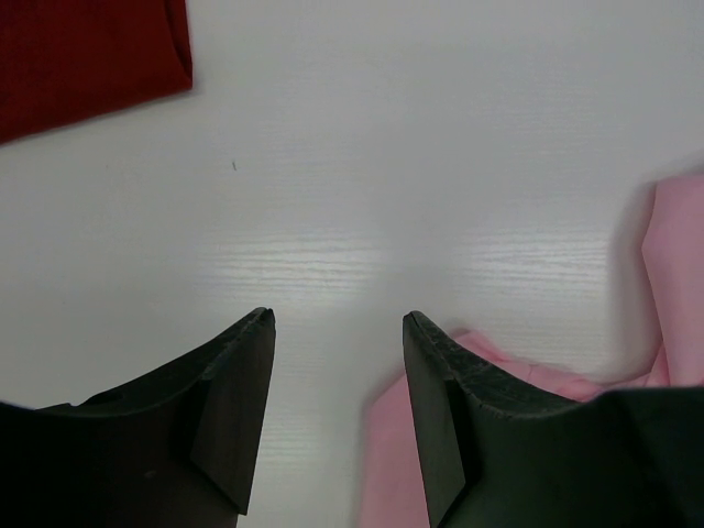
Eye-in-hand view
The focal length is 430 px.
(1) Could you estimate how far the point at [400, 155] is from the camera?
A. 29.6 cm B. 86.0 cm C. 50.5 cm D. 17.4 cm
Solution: A
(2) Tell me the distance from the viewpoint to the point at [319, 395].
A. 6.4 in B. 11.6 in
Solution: B
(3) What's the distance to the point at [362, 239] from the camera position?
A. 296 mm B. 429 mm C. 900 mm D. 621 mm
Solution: A
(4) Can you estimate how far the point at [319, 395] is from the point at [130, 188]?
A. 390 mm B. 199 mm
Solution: B
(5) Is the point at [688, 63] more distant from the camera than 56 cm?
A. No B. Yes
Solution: A
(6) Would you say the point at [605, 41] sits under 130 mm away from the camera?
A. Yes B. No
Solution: B
